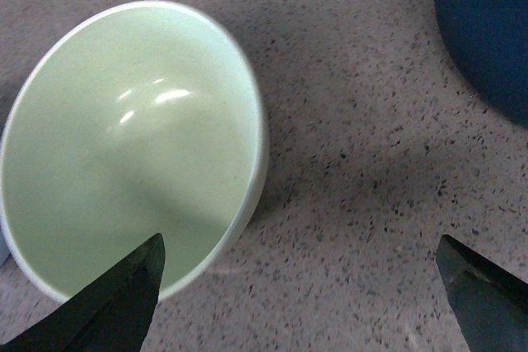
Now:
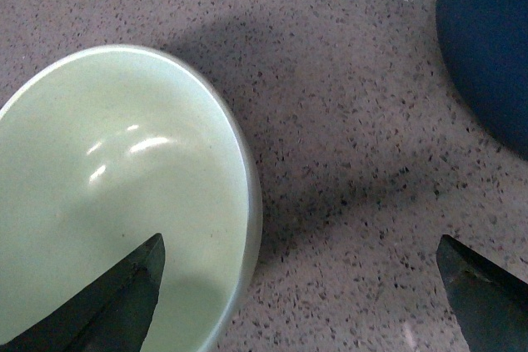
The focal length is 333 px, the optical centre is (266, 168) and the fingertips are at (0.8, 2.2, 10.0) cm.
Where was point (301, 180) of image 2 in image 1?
[304, 136]
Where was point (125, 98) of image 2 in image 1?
[155, 49]
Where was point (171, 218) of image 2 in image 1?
[186, 165]
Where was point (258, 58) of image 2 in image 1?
[272, 27]
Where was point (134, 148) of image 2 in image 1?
[159, 99]
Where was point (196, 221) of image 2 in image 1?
[209, 168]
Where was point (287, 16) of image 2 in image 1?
out of view
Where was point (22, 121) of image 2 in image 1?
[60, 69]
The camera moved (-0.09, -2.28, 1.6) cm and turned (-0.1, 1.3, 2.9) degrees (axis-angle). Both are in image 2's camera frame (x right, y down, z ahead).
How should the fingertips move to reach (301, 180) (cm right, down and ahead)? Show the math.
Same point in image 1: (304, 136)
Lens distortion: small
Without the rotation = (304, 136) rotated by (0.1, -1.3, -2.9) degrees = (295, 134)
Disparity in y = 134 - 180 = -46 px
Pixels from centre = 134 - 168 = -34 px
Depth = (focal length * move down - pixels from centre * move ahead) / disparity = (333 * (-2.28) - (-34) * 1.6) / (-46) = (-759.24 - (-54.4)) / (-46) = -704.84 / (-46) = 15.3 cm
Right of the camera = (x - centre x) * depth / focal length = (301 - 266) * 15.3 / 333 = 1.6 cm
Down from the camera = (y - centre y) * depth / focal length = (180 - 168) * 15.3 / 333 = 0.6 cm
Offset = (right, down, depth) - fingertips = (1.6, 0.6, 15.3) - (0.8, 2.2, 10.0) = (0.8, -1.6, 5.3) cm
If I closed now, would that point be between the fingertips? no
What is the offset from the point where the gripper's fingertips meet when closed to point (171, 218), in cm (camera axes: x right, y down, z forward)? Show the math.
Same point in image 1: (186, 165)
Lens distortion: small
Without the rotation = (186, 165) rotated by (0.1, -1.3, -2.9) degrees = (178, 169)
Disparity in y = 169 - 218 = -49 px
Pixels from centre = 169 - 168 = 1 px
Depth = (focal length * move down - pixels from centre * move ahead) / disparity = (333 * (-2.28) - 1 * 1.6) / (-49) = (-759.24 - 1.6) / (-49) = -760.84 / (-49) = 15.5 cm
Right of the camera = (x - centre x) * depth / focal length = (171 - 266) * 15.5 / 333 = -4.4 cm
Down from the camera = (y - centre y) * depth / focal length = (218 - 168) * 15.5 / 333 = 2.3 cm
Offset = (right, down, depth) - fingertips = (-4.4, 2.3, 15.5) - (0.8, 2.2, 10.0) = (-5.2, 0.1, 5.5) cm
If I closed now, would that point be between the fingertips? no
